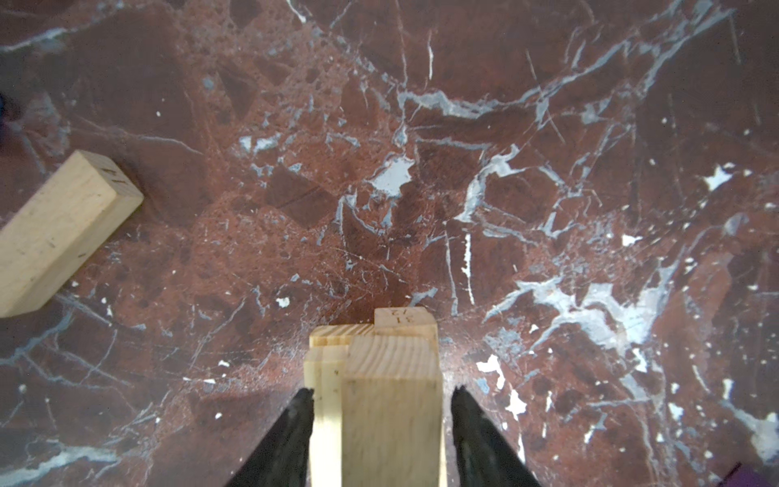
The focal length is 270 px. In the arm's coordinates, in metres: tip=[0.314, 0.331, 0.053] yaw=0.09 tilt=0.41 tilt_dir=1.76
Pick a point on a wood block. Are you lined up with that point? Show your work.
Wood block: pixel (393, 381)
Spot straight below the gripper: (375, 402)
Gap right in the picture ≈ 0.006 m
Gap up in the picture ≈ 0.017 m
Picture right, in the arm's axes = (cos(yaw), sin(yaw)) = (cos(0.09), sin(0.09)) = (0.996, 0.090)
Picture up, in the arm's axes = (-sin(yaw), cos(yaw)) = (-0.090, 0.996)
Move = gap right · picture right + gap up · picture up = 0.006 · (0.996, 0.090) + 0.017 · (-0.090, 0.996) = (0.004, 0.017) m
Goal = tip + move = (0.314, 0.331) + (0.004, 0.017) = (0.318, 0.348) m
Distance to move = √(0.004² + 0.017²) = 0.017 m
Lined up (within 0.02 m)? 0.017 < 0.02, so yes
